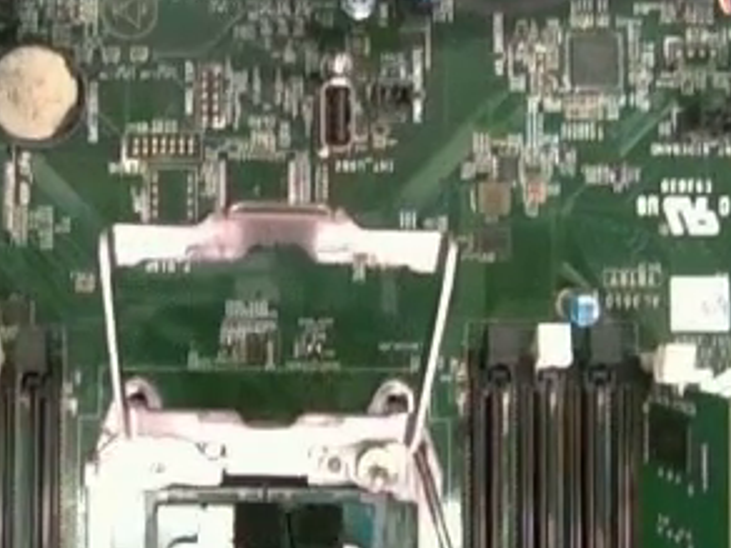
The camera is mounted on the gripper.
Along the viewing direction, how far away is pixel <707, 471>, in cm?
Approximately 20.0 centimeters.

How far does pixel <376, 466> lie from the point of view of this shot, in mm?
Approximately 215 millimeters.

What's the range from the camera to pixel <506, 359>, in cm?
Approximately 20.5 centimeters.

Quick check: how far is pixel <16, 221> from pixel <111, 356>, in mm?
Approximately 36 millimeters.

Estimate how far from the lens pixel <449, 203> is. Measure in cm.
Approximately 22.0 centimeters.

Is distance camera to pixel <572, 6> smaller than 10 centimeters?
No.

